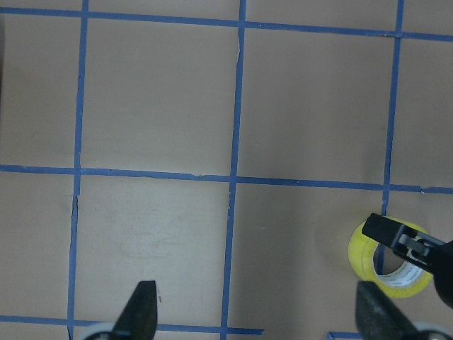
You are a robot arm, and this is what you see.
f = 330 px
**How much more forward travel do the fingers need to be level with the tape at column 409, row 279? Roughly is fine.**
31 centimetres

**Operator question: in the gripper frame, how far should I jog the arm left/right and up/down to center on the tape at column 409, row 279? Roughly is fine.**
25 centimetres right, 14 centimetres down

